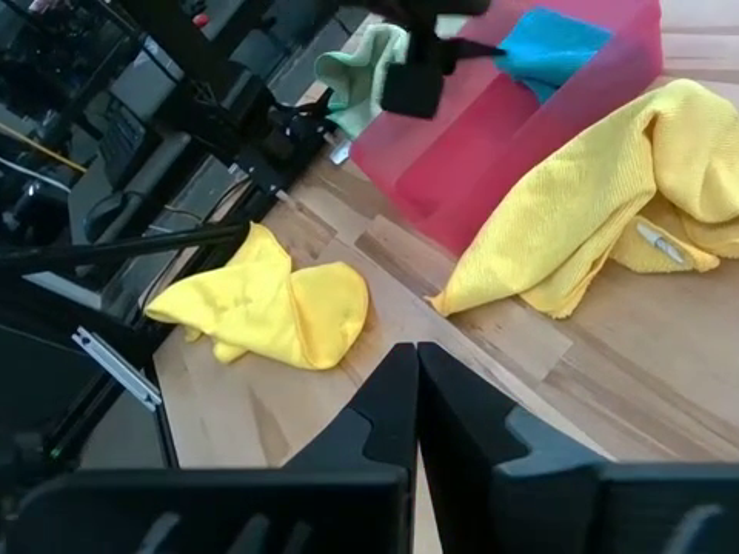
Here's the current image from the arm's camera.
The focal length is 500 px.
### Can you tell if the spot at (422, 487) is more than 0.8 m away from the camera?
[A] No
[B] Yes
A

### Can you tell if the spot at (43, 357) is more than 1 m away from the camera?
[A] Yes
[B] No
B

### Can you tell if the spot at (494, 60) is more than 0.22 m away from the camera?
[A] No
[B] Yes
B

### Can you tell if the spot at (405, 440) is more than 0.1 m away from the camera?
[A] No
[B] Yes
A

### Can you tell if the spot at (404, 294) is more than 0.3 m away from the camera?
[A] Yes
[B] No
A

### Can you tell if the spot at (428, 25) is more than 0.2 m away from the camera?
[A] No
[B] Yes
B

